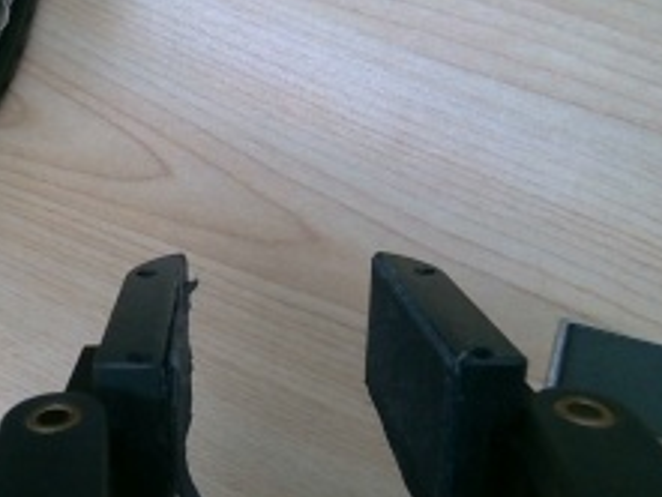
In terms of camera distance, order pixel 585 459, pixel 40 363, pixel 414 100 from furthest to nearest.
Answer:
pixel 414 100, pixel 40 363, pixel 585 459

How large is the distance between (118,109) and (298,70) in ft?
0.153

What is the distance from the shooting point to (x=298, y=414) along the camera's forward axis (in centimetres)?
15.1

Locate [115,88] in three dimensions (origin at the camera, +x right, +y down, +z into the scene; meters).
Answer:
(-0.055, -0.041, 0.160)

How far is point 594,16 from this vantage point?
0.575 feet

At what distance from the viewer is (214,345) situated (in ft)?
0.498

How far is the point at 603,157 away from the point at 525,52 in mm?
32

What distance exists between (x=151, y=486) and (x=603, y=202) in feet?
0.435

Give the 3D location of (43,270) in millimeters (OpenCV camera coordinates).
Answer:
(-70, 5, 151)

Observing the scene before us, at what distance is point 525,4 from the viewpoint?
17.4 centimetres

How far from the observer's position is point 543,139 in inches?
6.63

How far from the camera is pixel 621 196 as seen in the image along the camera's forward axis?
0.550 feet

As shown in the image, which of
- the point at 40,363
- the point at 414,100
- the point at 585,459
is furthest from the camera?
the point at 414,100

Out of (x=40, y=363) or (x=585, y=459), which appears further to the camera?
(x=40, y=363)

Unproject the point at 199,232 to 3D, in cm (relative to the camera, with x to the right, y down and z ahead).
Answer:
(-3.2, -0.4, 15.6)

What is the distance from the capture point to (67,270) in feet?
0.496

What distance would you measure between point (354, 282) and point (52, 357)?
0.075 m

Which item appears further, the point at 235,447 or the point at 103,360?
the point at 235,447

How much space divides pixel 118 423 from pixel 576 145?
13.6cm

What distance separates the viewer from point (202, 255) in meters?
0.155

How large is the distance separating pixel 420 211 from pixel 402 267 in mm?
66

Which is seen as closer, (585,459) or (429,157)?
(585,459)

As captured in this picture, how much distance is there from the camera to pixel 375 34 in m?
0.169
